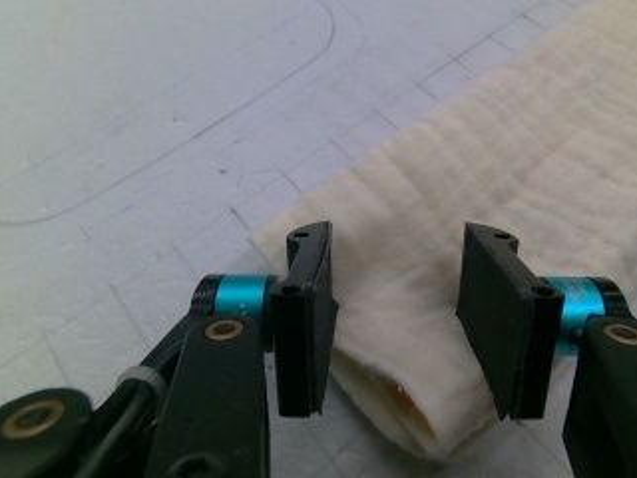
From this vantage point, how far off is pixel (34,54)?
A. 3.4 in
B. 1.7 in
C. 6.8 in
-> C.
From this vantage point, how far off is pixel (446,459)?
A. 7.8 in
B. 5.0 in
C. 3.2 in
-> C.
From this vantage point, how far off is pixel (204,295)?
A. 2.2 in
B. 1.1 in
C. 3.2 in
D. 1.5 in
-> C.
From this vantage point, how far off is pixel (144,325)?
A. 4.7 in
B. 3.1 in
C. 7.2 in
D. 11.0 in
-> A.
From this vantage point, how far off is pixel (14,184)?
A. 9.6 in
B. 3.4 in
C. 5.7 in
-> C.
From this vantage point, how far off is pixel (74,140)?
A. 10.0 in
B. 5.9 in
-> B.
